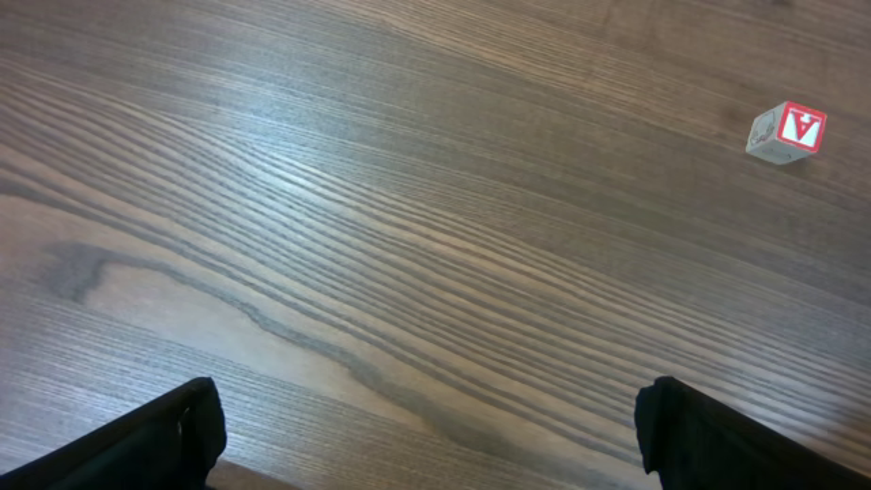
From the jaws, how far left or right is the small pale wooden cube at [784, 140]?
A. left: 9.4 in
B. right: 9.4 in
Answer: B
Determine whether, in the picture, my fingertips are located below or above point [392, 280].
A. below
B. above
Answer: A
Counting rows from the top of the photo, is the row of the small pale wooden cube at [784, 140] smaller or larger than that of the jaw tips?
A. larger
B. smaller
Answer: B
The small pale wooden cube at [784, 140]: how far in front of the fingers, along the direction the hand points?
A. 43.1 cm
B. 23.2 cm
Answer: B
